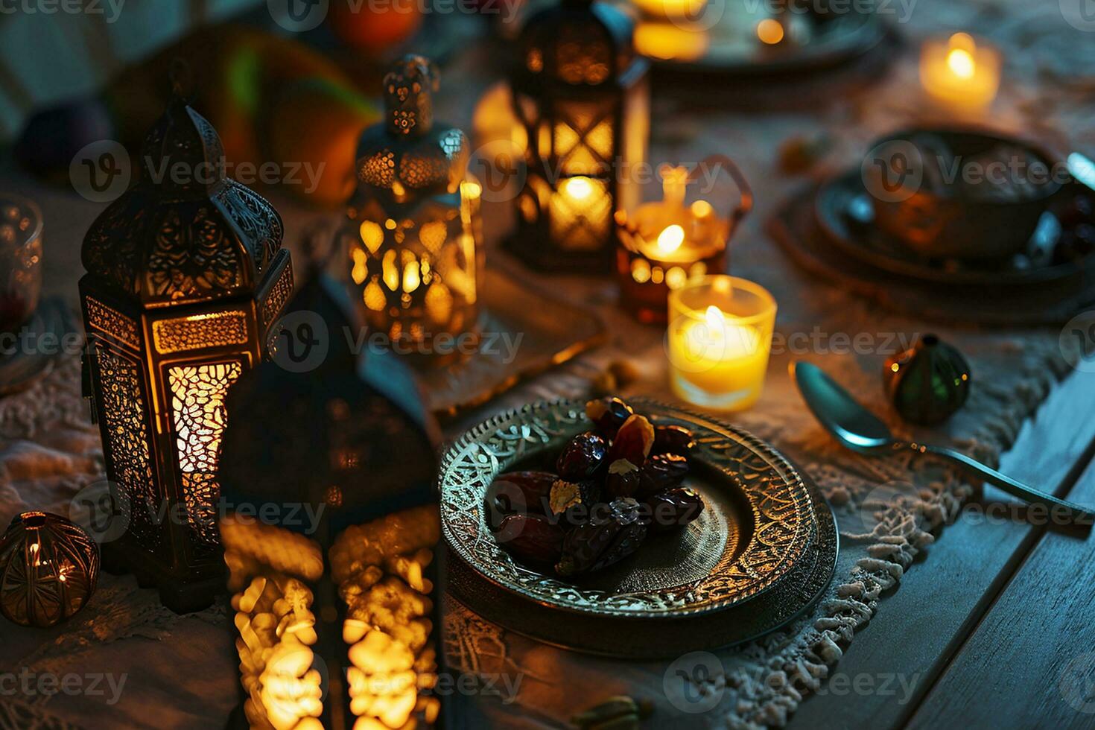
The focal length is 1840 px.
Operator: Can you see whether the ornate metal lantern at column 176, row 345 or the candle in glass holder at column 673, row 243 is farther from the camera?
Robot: The candle in glass holder
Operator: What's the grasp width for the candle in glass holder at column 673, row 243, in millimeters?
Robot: About 69 mm
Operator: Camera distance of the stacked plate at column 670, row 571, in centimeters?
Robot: About 84.9 cm
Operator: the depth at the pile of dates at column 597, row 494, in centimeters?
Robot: About 86.4 cm
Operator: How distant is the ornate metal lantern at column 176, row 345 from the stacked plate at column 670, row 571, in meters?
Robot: About 0.246 m
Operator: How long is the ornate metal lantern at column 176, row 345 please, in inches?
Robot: About 8.6 in
